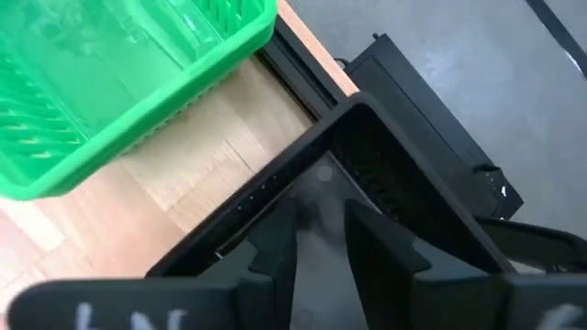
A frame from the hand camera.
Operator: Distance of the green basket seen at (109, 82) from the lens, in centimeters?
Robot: 16.5
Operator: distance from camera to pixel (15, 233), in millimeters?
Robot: 153
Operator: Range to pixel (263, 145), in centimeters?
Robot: 17.5
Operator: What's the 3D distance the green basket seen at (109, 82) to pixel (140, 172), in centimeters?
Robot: 5.4
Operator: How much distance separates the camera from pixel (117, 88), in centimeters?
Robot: 16.5
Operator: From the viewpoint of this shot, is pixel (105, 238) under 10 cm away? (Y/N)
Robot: N.
